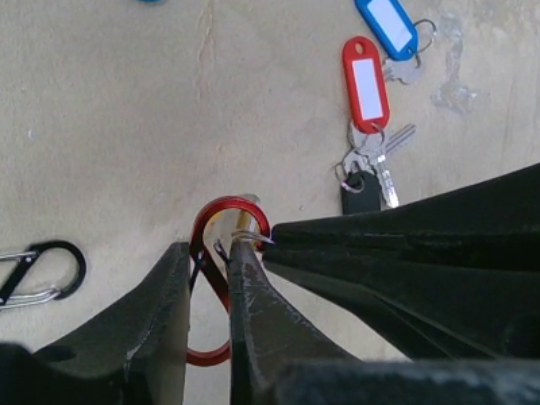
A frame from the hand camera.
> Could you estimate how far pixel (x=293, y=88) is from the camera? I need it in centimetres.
About 24.3 cm
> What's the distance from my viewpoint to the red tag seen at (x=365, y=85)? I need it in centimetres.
About 26.0 cm
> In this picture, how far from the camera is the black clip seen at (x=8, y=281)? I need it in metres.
About 0.182 m
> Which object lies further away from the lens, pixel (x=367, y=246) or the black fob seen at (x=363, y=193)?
The black fob seen at (x=363, y=193)
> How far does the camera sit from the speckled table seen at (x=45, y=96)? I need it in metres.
About 0.186 m
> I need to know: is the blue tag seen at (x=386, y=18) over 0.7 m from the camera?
Nope
